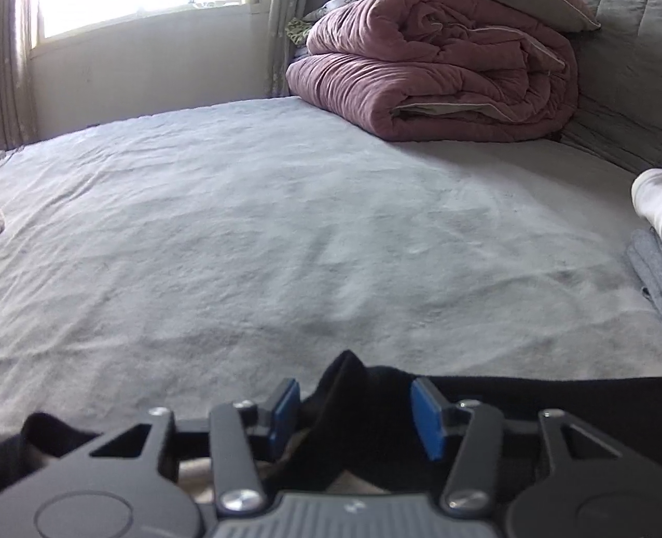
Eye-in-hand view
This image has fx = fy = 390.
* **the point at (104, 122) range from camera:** 183 cm
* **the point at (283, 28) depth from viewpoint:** 174 cm
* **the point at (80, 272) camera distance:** 26 cm
